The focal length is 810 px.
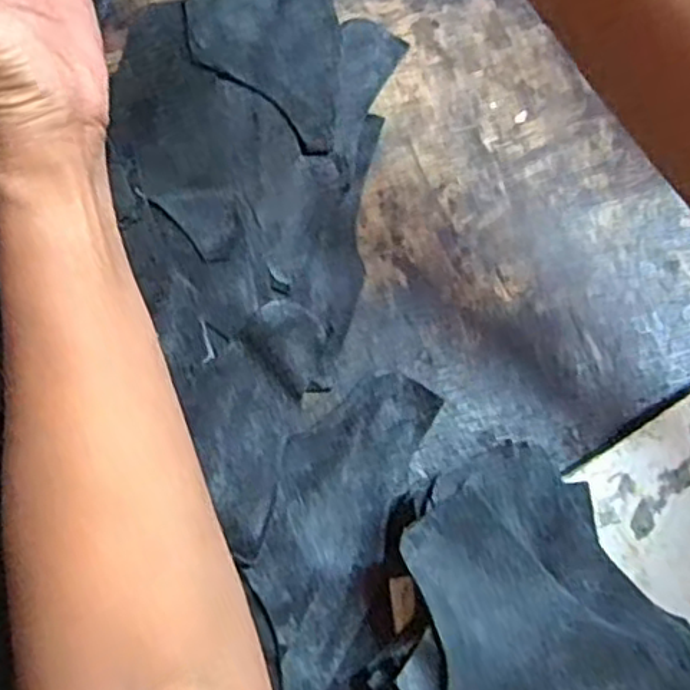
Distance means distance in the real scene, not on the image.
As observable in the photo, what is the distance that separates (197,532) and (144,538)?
0.081 ft

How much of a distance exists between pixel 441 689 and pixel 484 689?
0.015 m

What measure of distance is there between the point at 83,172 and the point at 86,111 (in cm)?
2.5

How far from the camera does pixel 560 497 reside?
30.9 cm

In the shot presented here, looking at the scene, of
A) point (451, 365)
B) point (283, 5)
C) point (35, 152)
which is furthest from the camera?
point (283, 5)

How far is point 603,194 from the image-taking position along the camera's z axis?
418 mm

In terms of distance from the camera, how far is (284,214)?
1.320ft

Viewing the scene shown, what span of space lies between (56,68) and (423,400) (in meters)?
0.209

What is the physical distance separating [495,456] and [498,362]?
0.270 ft

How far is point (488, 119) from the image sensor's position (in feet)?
1.414

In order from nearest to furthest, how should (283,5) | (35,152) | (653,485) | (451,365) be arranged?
(35,152)
(653,485)
(451,365)
(283,5)

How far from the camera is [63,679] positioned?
26.9 centimetres

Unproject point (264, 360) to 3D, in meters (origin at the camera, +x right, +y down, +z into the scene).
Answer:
(-0.038, 0.007, 0.381)

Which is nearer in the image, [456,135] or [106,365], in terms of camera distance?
[106,365]

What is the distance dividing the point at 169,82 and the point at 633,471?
0.293 meters

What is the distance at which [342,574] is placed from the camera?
1.154 feet

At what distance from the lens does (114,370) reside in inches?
11.89

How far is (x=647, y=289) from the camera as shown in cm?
40.5

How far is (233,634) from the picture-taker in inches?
12.11

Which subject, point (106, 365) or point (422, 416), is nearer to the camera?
point (106, 365)

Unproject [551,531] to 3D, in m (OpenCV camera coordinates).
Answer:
(0.076, 0.069, 0.304)

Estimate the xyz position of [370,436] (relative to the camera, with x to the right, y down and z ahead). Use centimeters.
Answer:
(1.2, 4.2, 37.1)
